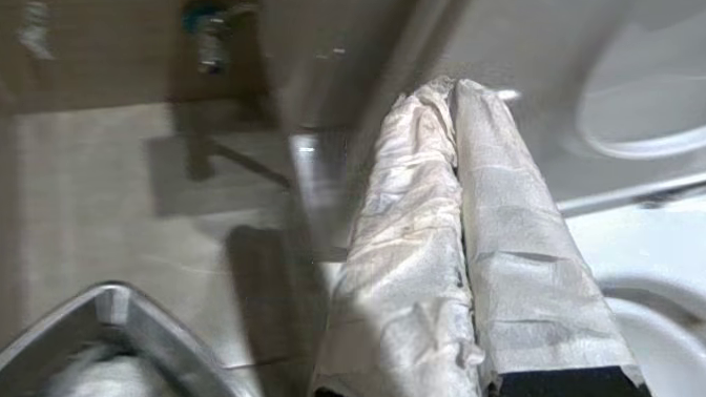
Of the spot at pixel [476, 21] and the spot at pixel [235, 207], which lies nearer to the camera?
The spot at pixel [476, 21] is closest.
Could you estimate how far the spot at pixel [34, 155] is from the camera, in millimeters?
Somewhere near 881 mm.
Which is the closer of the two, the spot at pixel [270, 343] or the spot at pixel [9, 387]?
The spot at pixel [9, 387] is nearer.
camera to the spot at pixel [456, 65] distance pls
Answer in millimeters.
Maybe 295 mm.
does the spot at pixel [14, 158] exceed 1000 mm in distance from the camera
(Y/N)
N
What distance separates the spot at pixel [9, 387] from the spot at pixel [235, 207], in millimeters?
approx 396 mm
